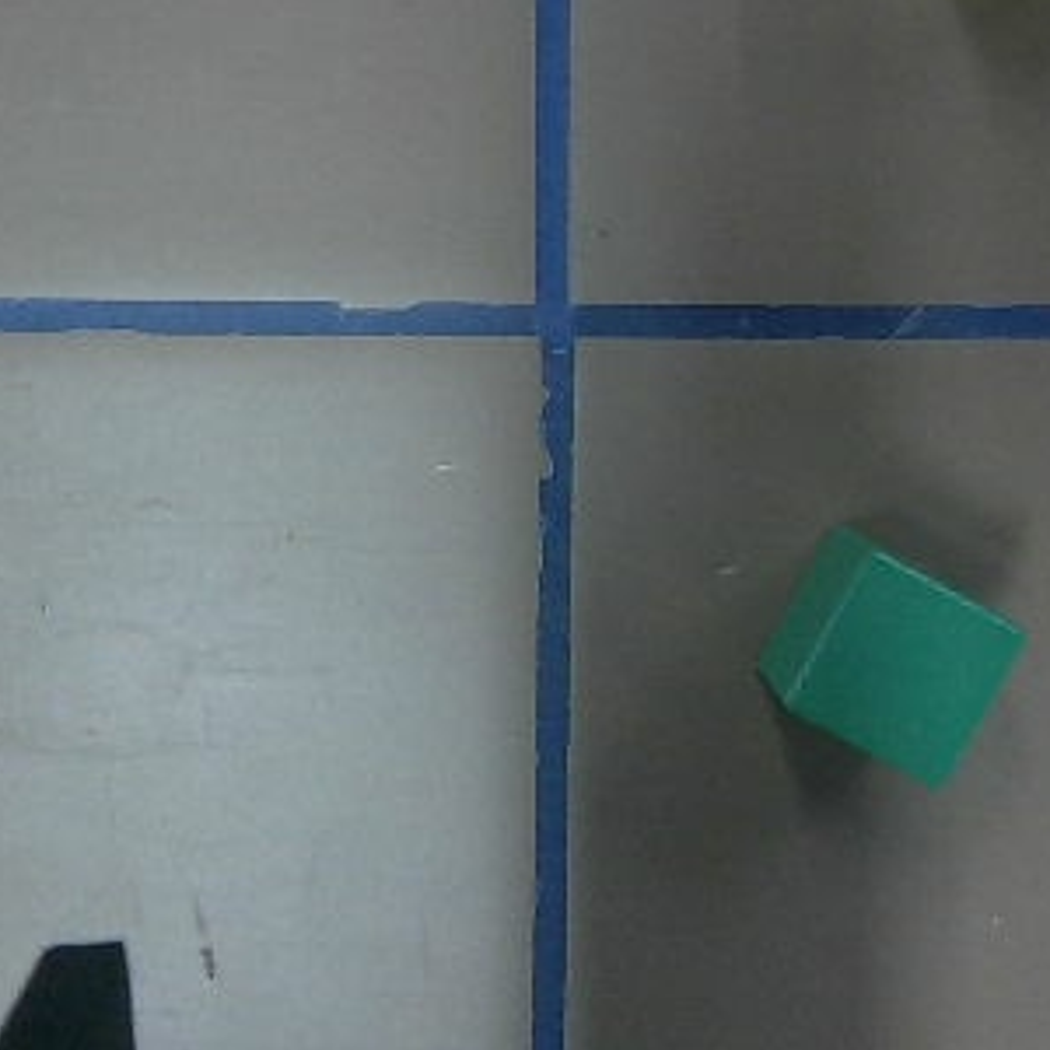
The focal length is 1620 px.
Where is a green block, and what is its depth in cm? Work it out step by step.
Position in the image: (887, 659)
Edge pixels: (791, 604), (983, 713)
Size in the image = √((983 − 791)² + (713 − 604)²) = 221 px
True size ≈ 5.9 cm
Depth = focal length × true size / size in the image = 1620 × 5.9 / 221 = 43.2 cm
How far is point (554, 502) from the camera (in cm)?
47.8
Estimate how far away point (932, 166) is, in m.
0.472
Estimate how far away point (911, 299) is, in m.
0.474
